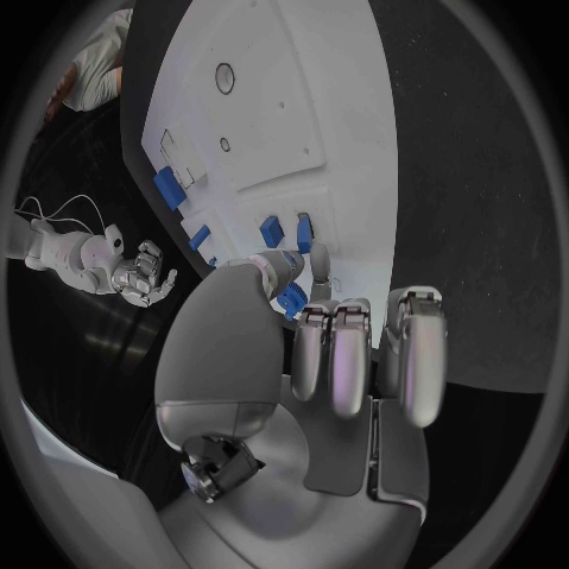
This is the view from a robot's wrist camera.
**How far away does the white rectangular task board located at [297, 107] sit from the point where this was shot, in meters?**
Roughly 0.079 meters from the viewpoint.

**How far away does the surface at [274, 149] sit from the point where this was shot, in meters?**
Roughly 0.106 meters from the viewpoint.

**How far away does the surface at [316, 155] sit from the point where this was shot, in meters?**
Roughly 0.095 meters from the viewpoint.

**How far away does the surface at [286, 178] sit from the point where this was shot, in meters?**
Roughly 0.129 meters from the viewpoint.

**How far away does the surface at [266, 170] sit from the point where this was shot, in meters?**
Roughly 0.124 meters from the viewpoint.

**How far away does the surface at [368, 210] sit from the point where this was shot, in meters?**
Roughly 0.107 meters from the viewpoint.

